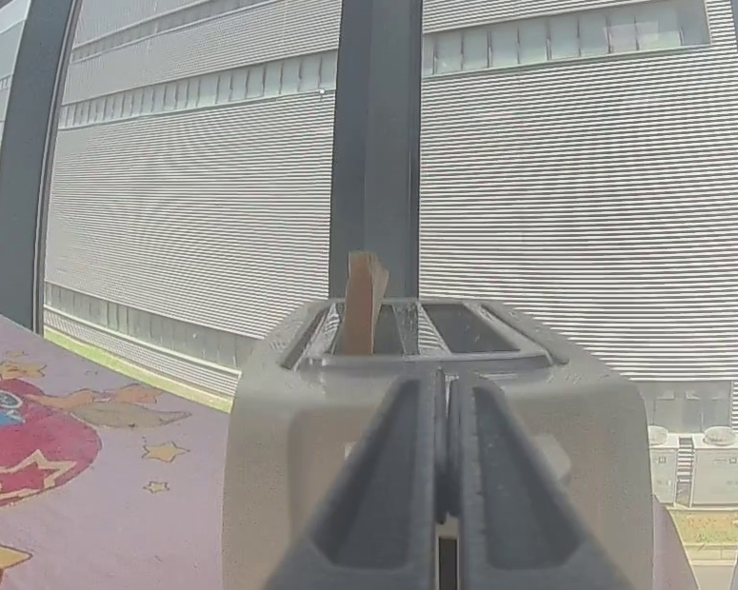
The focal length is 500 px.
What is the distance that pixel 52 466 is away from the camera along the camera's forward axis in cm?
39.1

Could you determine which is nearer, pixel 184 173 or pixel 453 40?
pixel 453 40

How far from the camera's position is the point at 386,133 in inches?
29.58

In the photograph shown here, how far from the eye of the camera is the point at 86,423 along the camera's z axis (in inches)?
19.19

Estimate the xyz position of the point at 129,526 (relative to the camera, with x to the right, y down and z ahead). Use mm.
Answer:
(-160, 163, 330)

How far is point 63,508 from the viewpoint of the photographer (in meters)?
0.34

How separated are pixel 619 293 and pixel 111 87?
143.5cm

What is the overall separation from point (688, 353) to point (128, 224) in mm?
1285

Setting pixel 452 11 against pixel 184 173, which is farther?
pixel 184 173

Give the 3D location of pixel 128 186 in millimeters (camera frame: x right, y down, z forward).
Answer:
(-652, -255, 1273)

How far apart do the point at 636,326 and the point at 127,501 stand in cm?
60.3

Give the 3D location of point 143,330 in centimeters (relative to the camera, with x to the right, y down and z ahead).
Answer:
(-57.2, 11.3, 127.7)

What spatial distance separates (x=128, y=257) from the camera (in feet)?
4.23

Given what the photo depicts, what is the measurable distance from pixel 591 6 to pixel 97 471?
806 millimetres

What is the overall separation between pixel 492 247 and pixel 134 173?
99.1 cm

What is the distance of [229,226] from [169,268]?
243 mm

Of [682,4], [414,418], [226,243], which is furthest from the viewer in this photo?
[226,243]

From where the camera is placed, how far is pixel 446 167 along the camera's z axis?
75.3cm

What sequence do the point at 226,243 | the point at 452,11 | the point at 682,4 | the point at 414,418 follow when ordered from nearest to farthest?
the point at 414,418 < the point at 682,4 < the point at 452,11 < the point at 226,243

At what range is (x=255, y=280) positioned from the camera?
3.376ft

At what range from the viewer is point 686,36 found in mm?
531

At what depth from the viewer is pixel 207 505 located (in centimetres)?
36.8
